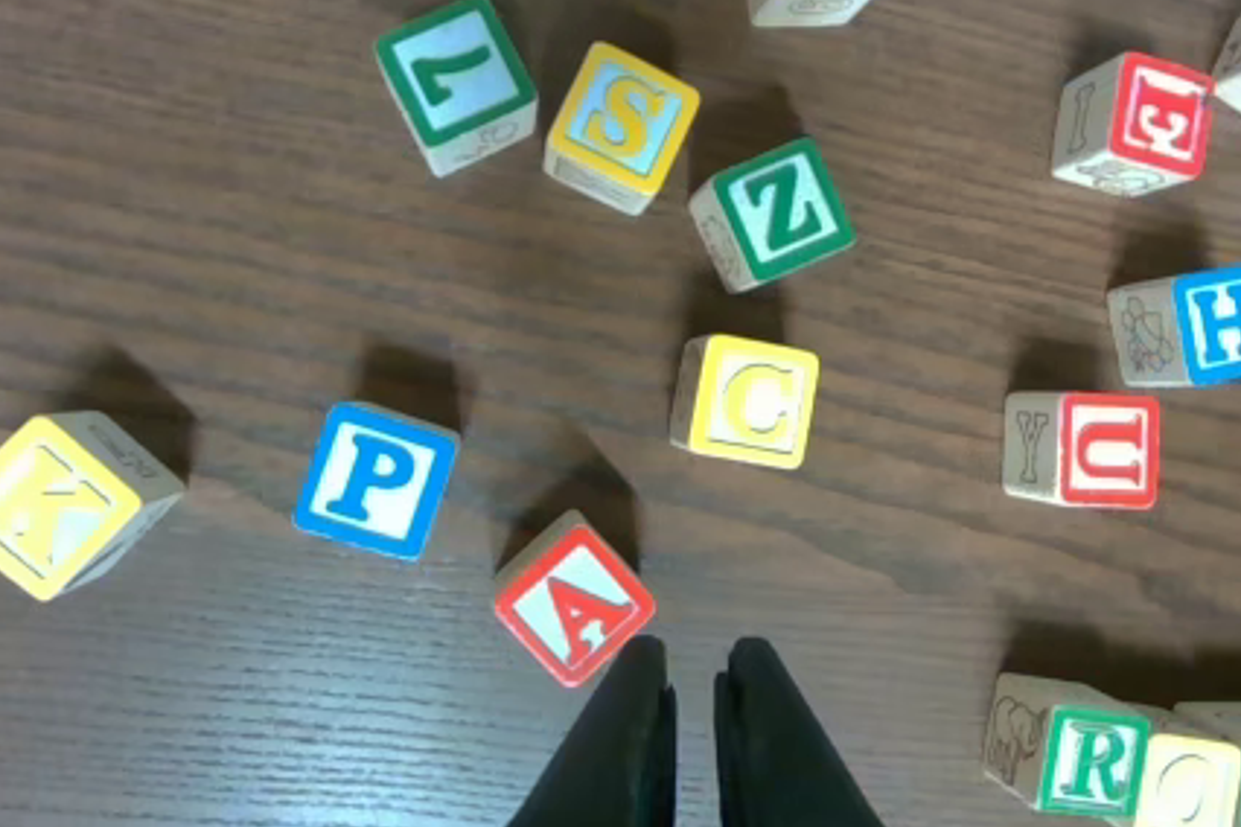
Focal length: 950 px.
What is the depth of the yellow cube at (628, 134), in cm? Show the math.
Real size ≈ 2.9 cm
Edges: (566, 104), (673, 157)
Size in pixels = sqrt((673 - 566)^2 + (157 - 104)^2) = 119 px
Depth = focal length * real size / size in pixels = 950 * 2.9 / 119 = 23.2 cm
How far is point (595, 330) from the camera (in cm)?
26.0
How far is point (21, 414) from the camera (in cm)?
23.2
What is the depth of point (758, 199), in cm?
23.9
